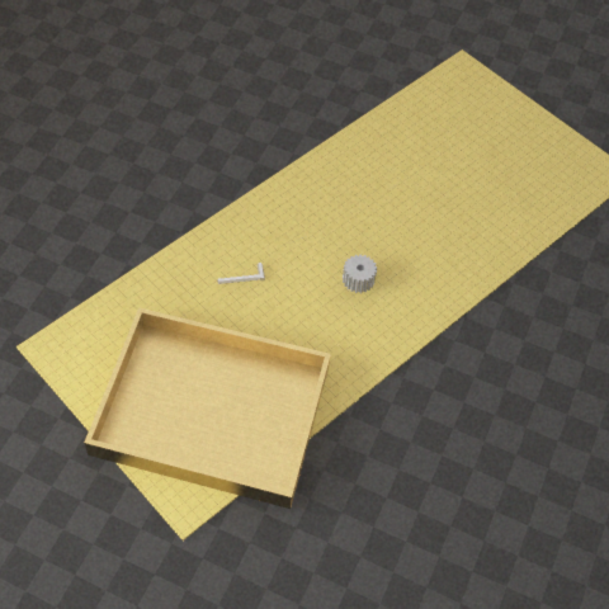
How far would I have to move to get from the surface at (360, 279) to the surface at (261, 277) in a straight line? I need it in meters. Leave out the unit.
0.085
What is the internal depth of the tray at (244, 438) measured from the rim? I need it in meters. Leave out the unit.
0.019
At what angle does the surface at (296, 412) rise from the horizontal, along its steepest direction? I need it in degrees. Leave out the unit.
0
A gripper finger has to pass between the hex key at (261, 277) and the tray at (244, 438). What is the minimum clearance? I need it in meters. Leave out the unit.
0.054
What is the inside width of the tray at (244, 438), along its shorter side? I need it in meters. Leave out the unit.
0.120
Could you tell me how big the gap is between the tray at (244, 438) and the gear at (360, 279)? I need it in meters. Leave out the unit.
0.079
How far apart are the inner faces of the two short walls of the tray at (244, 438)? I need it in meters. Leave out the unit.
0.155
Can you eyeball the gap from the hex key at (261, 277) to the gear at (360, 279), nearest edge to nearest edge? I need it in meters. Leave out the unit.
0.067
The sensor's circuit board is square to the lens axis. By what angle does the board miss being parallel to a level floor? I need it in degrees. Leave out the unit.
34
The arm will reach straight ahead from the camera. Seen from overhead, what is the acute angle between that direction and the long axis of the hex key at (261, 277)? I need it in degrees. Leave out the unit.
76
